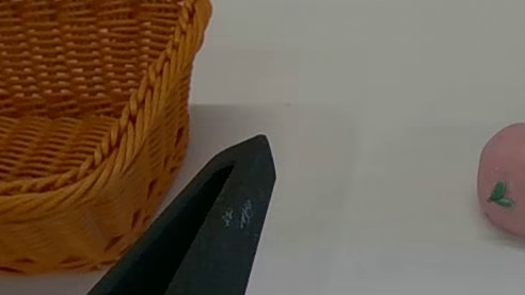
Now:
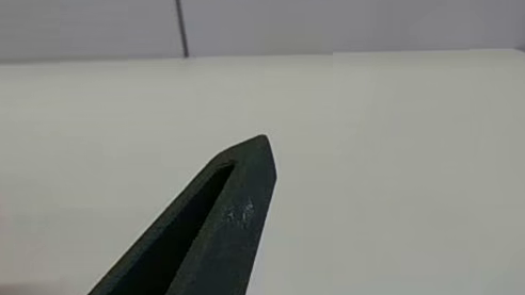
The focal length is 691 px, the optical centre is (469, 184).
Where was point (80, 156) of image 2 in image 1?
[295, 3]
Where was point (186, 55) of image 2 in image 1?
out of view
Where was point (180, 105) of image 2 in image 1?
out of view
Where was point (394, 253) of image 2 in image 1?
out of view
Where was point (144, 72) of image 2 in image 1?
out of view
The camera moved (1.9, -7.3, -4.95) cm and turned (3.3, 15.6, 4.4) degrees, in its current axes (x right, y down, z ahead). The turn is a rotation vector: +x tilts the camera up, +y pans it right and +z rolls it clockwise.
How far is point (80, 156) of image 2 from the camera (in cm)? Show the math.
Same point in image 1: (295, 3)
Lens distortion: small
Without the rotation = (295, 3) rotated by (-3.3, -15.6, -4.4) degrees = (65, 49)
Shift in y = 49 - 156 = -107 px
Pixels from centre = 49 - 184 = -135 px
Depth = (focal length × move down - pixels from centre × move ahead) / shift = (691 × (-7.3) - (-135) × (-4.95)) / (-107) = (-5044.3 - 668.25) / (-107) = -5712.55 / (-107) = 53.4 cm
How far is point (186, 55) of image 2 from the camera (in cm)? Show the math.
Same point in image 1: out of view, so can't triangulate
Estimated depth ≈ 66.8 cm
